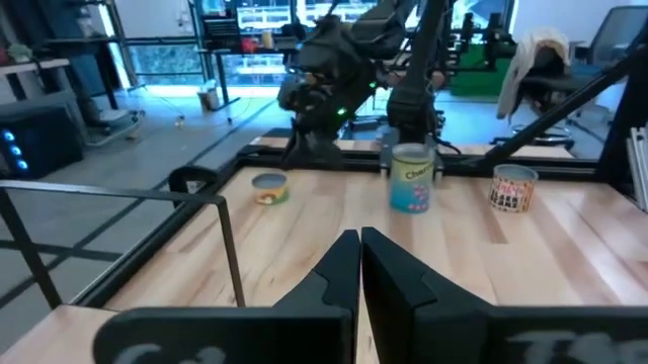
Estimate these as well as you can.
Question: Could you estimate how far pixel (x=52, y=22) is from the camera?
(A) 5.2 m
(B) 1.5 m
(C) 3.5 m
(D) 2.3 m
Answer: (C) 3.5 m

Question: How far away from the viewer does pixel (x=52, y=343) sit?
(A) 0.4 m
(B) 0.3 m
Answer: (B) 0.3 m

Question: depth check: pixel (x=41, y=91) vs pixel (x=48, y=123), which is farther
(A) pixel (x=41, y=91)
(B) pixel (x=48, y=123)
Answer: (A) pixel (x=41, y=91)

Question: Camera-wise, pixel (x=85, y=66) or pixel (x=505, y=122), which is closer?
(A) pixel (x=505, y=122)
(B) pixel (x=85, y=66)
Answer: (A) pixel (x=505, y=122)

Question: How far does pixel (x=56, y=344) lie from the point of view of this shot?
(A) 0.5 m
(B) 0.3 m
(C) 0.2 m
Answer: (B) 0.3 m

